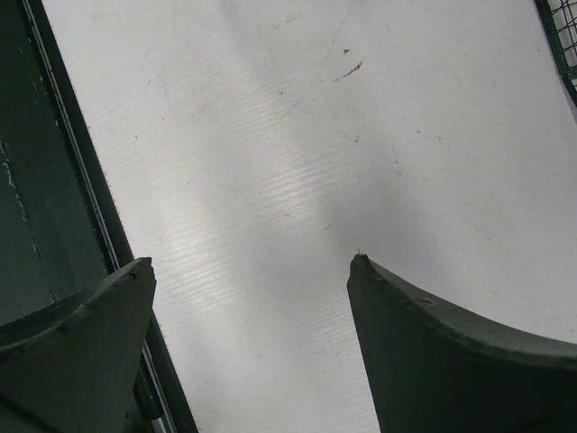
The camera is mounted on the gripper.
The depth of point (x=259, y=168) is 325 millimeters.
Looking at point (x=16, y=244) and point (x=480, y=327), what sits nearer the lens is point (x=480, y=327).
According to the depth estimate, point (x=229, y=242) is 328 millimeters from the camera.
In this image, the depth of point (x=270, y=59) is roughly 324 millimeters.
